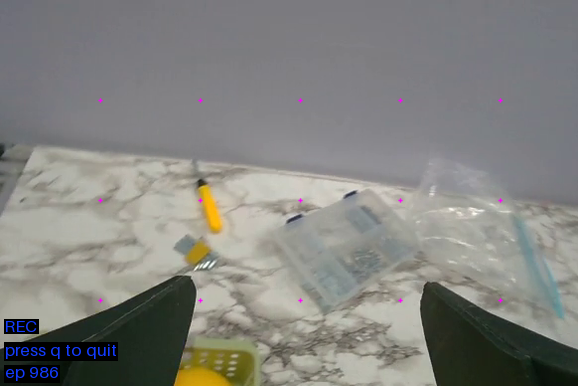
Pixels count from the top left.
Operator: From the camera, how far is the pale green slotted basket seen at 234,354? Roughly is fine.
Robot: 0.39 m
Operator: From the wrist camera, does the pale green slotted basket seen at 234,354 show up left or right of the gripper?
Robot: Left
